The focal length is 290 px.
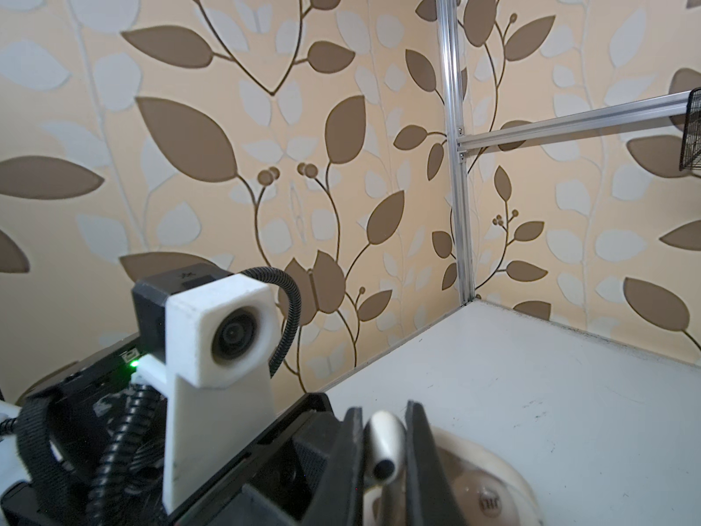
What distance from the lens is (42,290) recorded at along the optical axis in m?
0.453

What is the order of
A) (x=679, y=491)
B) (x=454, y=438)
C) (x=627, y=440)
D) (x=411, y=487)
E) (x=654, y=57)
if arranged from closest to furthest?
(x=411, y=487), (x=454, y=438), (x=679, y=491), (x=627, y=440), (x=654, y=57)

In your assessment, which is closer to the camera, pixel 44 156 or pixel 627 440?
pixel 627 440

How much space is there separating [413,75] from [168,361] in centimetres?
77.8

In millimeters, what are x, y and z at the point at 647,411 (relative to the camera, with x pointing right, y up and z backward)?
(452, -212, -406)

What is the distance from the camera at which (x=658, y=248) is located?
1.566 ft

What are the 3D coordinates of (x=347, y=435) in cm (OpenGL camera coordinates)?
(0.0, -4.2, -7.9)

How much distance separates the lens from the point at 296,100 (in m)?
0.574

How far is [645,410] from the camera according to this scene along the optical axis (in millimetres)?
408

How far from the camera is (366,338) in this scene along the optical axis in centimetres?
74.2

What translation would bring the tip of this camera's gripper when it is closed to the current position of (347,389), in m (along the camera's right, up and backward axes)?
(-0.012, -0.190, -0.509)

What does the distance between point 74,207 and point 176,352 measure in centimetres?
48.0

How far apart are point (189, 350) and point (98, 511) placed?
0.074m

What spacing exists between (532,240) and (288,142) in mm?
597

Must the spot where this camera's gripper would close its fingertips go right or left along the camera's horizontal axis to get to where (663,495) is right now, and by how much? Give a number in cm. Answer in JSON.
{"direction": "right", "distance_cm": 35.6}

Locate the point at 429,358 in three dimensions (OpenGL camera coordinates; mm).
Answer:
(178, -197, -638)

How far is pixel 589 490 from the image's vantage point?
0.336 metres

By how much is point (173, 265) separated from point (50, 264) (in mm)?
137

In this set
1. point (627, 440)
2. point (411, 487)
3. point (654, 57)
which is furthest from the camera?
point (654, 57)

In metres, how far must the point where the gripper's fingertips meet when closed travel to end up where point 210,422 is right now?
0.075

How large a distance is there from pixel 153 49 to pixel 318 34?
28.0 centimetres

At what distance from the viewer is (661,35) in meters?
0.407

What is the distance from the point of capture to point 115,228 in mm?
478

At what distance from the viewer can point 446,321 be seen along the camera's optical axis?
75.8 centimetres

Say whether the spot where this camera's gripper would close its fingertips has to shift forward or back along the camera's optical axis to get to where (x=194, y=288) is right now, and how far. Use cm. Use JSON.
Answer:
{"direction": "forward", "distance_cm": 2.2}

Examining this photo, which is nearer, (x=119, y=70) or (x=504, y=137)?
(x=119, y=70)

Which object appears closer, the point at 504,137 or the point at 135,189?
the point at 135,189
